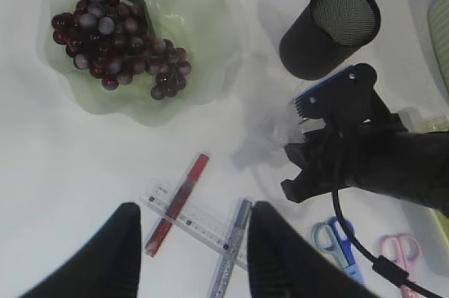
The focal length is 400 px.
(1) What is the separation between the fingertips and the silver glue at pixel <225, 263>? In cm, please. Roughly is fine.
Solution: 36 cm
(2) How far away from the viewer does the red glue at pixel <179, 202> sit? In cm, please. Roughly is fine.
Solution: 47 cm
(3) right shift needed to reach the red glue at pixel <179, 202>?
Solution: no
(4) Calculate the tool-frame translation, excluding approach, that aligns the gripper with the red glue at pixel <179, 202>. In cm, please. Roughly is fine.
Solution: left 1 cm, down 18 cm
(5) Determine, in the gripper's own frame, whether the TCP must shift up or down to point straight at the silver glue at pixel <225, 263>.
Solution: down
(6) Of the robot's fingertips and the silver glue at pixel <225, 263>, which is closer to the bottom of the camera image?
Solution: the silver glue at pixel <225, 263>
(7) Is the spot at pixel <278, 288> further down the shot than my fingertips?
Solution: yes
